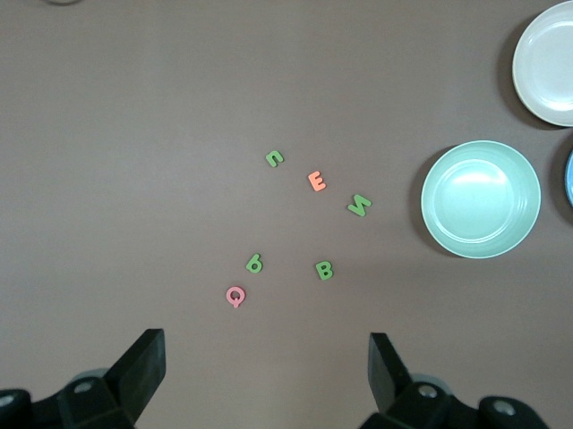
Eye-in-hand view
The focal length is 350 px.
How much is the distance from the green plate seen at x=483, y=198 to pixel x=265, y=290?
about 41.5 centimeters

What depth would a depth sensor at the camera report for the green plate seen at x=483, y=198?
about 59.9 centimeters

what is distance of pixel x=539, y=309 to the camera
about 61.4 centimeters

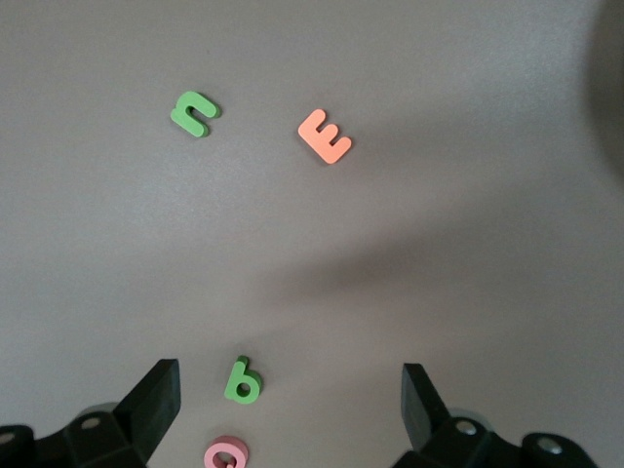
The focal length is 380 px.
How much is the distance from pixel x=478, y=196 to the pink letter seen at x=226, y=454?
about 26.8 centimeters

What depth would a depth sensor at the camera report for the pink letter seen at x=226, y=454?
about 29.4 centimeters

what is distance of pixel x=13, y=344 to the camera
about 28.4 centimeters

